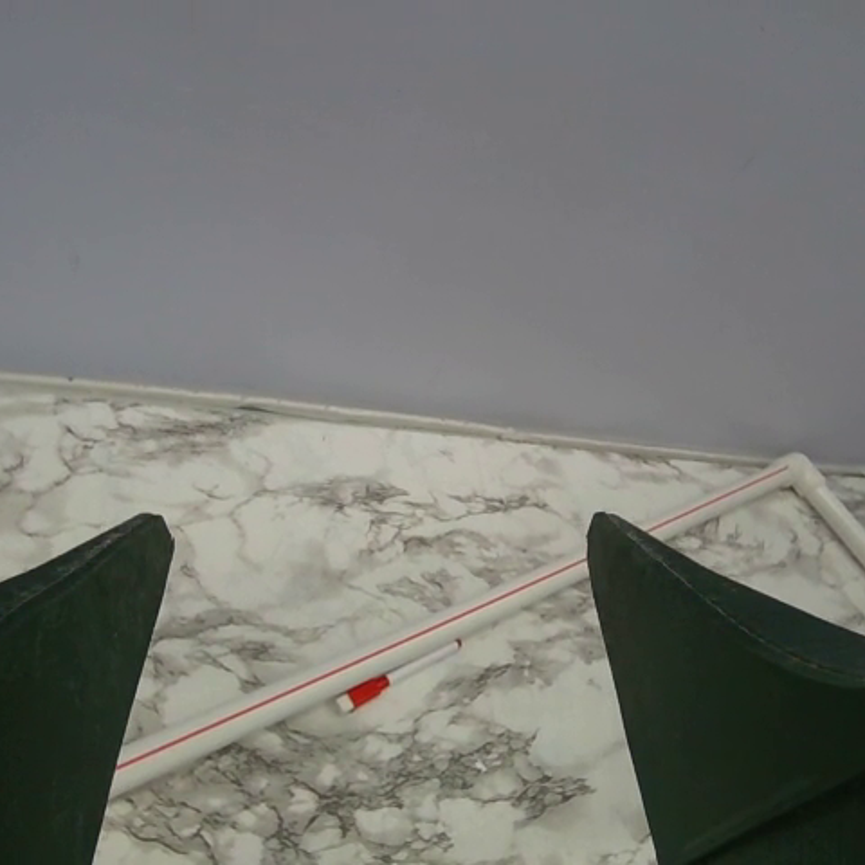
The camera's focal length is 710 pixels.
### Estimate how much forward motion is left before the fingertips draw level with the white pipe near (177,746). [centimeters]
5.0 cm.

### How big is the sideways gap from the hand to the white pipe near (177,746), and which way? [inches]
Left: 5.3 in.

